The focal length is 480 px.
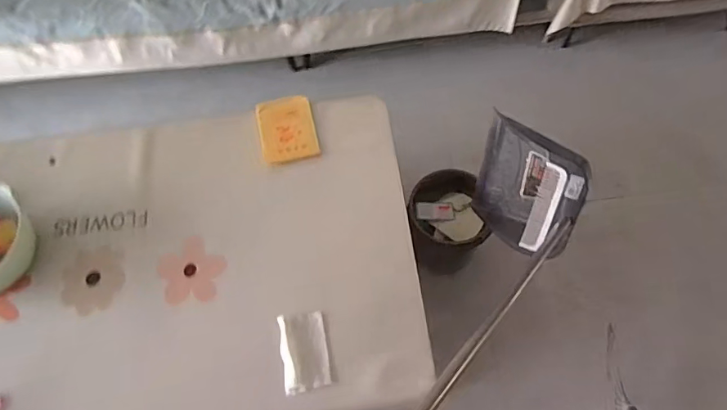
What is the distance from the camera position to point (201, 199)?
3.776ft

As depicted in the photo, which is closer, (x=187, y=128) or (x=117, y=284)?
(x=117, y=284)

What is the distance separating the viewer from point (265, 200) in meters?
1.157

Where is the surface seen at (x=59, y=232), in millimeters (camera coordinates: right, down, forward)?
(-682, 64, 1139)

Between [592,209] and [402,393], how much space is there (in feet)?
2.789

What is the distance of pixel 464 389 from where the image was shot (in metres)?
1.308

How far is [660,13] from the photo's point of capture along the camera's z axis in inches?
63.72

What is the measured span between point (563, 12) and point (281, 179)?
3.795 ft

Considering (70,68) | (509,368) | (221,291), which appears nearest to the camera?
(221,291)

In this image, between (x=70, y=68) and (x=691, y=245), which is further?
(x=70, y=68)

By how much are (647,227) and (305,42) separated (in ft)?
3.947

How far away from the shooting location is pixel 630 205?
4.474 feet

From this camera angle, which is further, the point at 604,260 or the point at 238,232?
the point at 604,260

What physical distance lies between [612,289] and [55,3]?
5.998 feet

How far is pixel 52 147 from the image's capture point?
1.265 metres

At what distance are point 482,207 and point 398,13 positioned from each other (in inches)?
30.10

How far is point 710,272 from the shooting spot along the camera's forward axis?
127.2 centimetres

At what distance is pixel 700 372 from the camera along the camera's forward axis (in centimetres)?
124.3

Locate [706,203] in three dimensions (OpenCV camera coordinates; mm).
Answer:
(962, -5, 1293)

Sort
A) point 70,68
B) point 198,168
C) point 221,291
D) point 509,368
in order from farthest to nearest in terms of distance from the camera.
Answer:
point 70,68, point 509,368, point 198,168, point 221,291

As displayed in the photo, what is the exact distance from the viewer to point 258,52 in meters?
1.658

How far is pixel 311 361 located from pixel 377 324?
14.9cm

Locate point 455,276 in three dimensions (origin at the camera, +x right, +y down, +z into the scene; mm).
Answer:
(257, 200, 1333)
